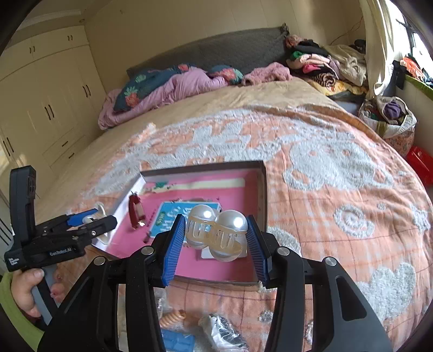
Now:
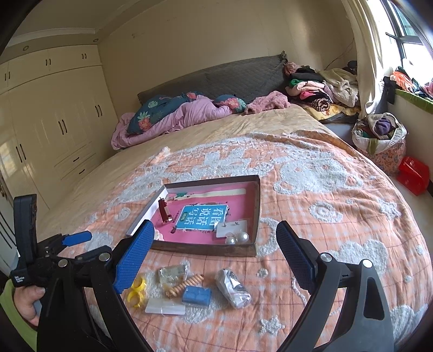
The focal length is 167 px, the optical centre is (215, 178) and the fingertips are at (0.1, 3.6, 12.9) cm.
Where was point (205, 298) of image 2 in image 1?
[186, 348]
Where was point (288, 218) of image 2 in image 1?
[306, 231]
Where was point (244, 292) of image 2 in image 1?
[239, 346]
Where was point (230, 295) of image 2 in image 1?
[220, 350]
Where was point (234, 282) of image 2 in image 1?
[225, 332]
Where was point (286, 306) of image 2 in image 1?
out of view
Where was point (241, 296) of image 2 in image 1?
[234, 351]
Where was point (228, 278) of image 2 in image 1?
[217, 328]
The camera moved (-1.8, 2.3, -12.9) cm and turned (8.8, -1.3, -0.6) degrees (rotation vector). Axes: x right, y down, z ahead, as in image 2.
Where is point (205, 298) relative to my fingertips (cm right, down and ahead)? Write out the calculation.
Same point in image 1: (186, 348)
Lens distortion: too large to triangulate
Depth by eye: about 20.9 cm
Right of the camera: about -1.4 cm
Down from the camera: about 18.7 cm
Offset = (right, down, depth) - fingertips = (-1.4, 18.7, 20.9) - (0.1, 3.6, 12.9) = (-1.5, 15.1, 8.0) cm
Would closing now pinch that exact spot? no
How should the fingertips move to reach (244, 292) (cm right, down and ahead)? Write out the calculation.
Same point in image 1: (239, 346)
Lens distortion: too large to triangulate
Depth by eye: about 20.3 cm
Right of the camera: about 4.4 cm
Down from the camera: about 17.2 cm
Offset = (right, down, depth) - fingertips = (4.4, 17.2, 20.3) - (0.1, 3.6, 12.9) = (4.3, 13.6, 7.4) cm
Would closing now pinch that exact spot? no
